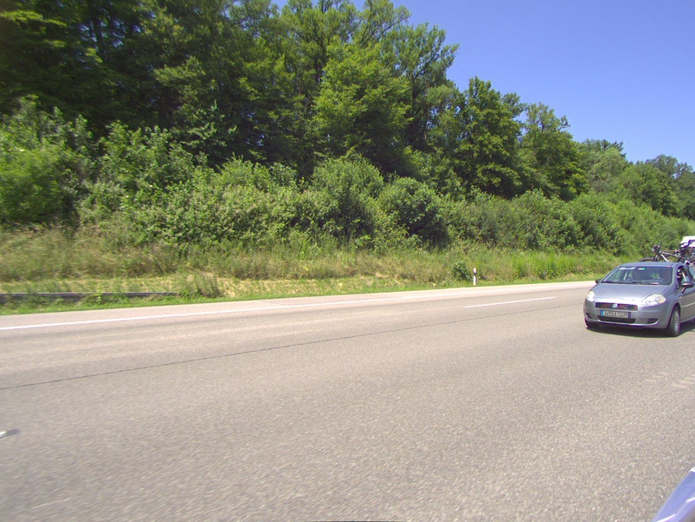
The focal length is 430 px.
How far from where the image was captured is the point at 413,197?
1187 inches

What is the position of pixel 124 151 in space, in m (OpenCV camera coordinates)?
(-11.12, -5.27, 21.78)

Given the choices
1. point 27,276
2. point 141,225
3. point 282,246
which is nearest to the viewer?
point 27,276

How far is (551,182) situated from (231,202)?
219 ft

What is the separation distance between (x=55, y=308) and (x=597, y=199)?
60386 millimetres

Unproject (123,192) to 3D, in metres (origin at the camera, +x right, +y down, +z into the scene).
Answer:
(-10.57, -3.10, 20.57)

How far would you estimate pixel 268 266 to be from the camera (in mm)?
21167

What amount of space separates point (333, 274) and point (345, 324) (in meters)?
13.2

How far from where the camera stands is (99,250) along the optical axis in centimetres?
1786

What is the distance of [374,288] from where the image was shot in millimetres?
22727

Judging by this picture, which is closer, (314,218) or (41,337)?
(41,337)

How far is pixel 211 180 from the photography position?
25370mm

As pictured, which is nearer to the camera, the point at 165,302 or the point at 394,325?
the point at 394,325

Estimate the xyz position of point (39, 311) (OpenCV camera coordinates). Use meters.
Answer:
(-9.08, 1.42, 12.97)

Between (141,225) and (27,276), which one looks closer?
(27,276)

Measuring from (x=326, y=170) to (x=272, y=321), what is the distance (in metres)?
17.7

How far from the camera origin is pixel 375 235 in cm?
2795

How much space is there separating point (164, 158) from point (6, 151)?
7345 millimetres

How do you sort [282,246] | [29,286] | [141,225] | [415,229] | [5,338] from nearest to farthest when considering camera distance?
[5,338]
[29,286]
[141,225]
[282,246]
[415,229]

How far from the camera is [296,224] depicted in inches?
968

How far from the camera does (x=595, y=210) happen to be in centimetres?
4909

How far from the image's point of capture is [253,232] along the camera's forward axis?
22364 mm

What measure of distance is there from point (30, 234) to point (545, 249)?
39.4 m
